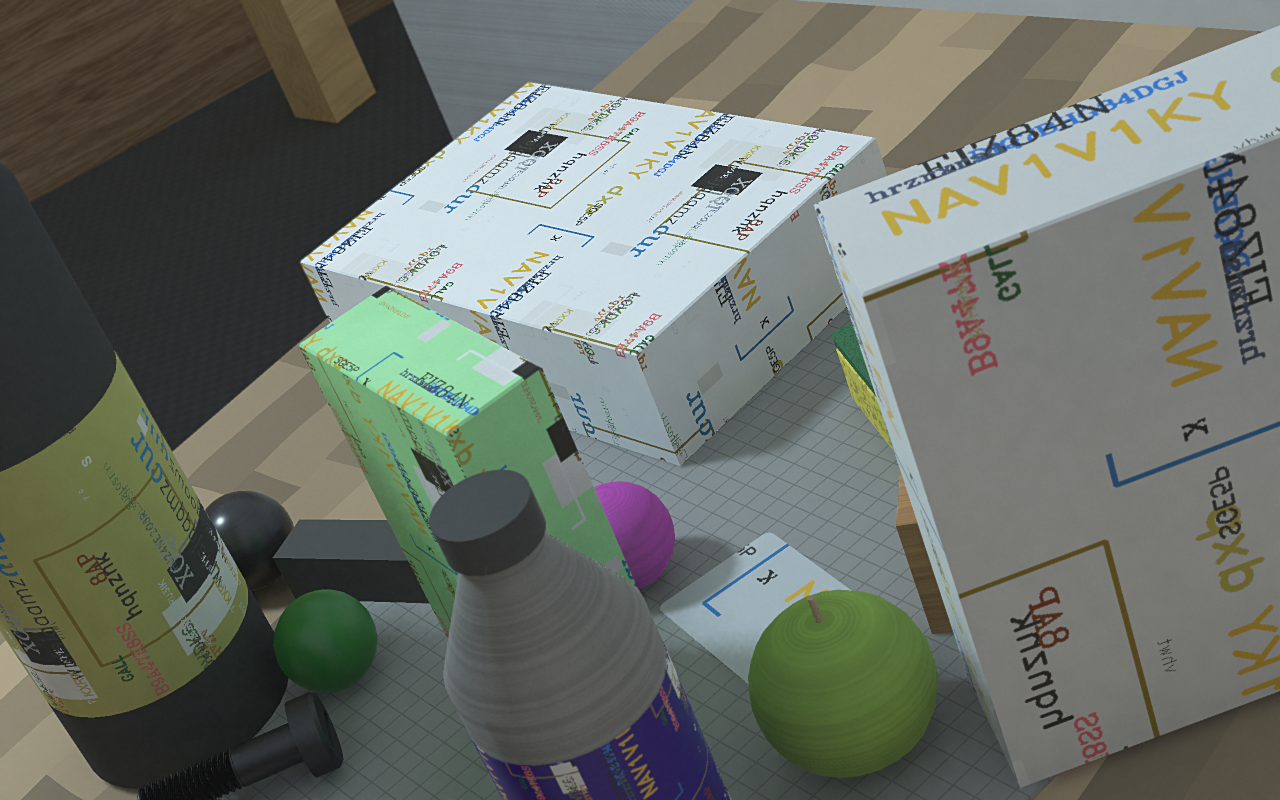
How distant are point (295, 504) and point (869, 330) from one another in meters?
0.427

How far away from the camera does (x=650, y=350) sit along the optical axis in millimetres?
861

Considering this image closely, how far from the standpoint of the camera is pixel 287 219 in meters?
2.959

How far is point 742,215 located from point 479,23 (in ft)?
5.788

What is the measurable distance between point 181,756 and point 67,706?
0.047 metres

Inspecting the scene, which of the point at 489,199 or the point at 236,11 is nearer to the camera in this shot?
the point at 489,199

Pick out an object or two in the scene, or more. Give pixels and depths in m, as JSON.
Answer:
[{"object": "bottle", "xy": [559, 661], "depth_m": 0.601}, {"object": "bolt", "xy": [259, 756], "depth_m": 0.794}]

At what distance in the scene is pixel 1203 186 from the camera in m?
0.583

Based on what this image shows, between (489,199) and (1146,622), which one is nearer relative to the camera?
(1146,622)

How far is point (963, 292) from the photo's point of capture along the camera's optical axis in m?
0.588

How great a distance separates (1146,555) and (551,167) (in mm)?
433

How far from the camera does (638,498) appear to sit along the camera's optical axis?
2.674 ft

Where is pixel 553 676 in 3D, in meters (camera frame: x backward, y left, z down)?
(-0.601, 0.024, 0.077)

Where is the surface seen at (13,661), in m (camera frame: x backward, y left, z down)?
(-0.937, 0.272, 0.113)

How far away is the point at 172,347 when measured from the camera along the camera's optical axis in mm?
2772

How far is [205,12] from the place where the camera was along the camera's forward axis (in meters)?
3.312

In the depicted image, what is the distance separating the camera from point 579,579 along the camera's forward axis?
1.998ft

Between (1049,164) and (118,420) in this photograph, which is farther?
(118,420)
